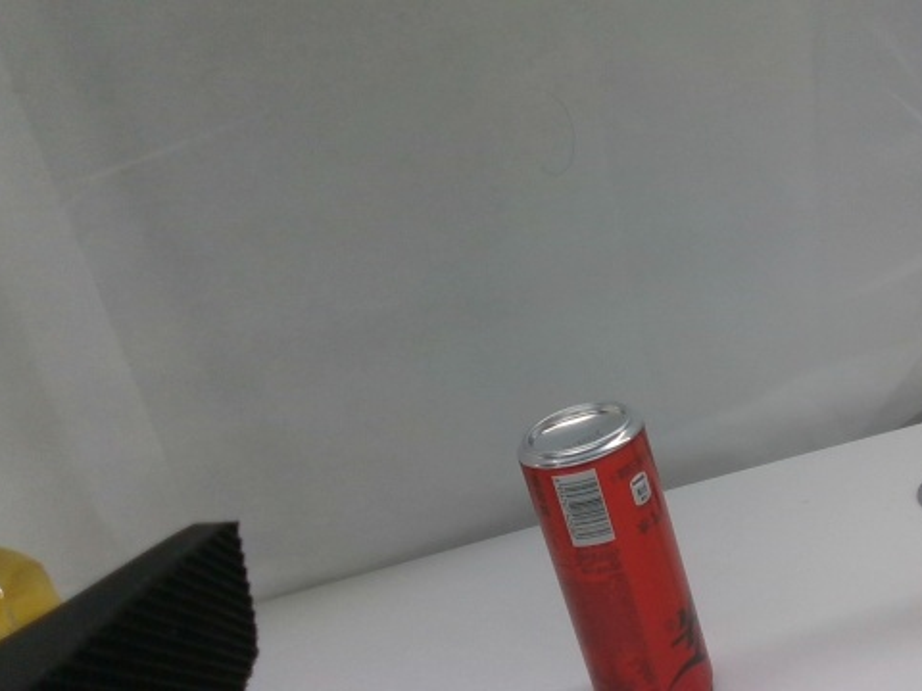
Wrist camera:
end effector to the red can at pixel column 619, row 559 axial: 8in.
